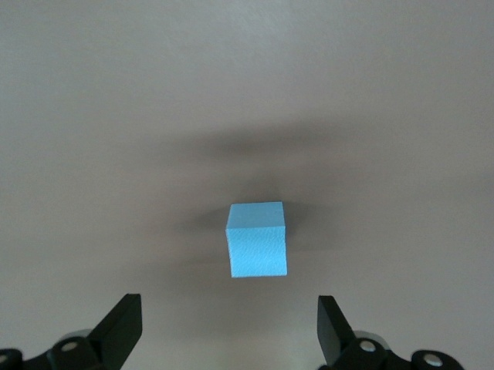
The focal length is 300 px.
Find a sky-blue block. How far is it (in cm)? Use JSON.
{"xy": [256, 223], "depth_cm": 29.6}
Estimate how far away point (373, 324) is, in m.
0.42
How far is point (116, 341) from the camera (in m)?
0.12
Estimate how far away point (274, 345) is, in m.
0.44
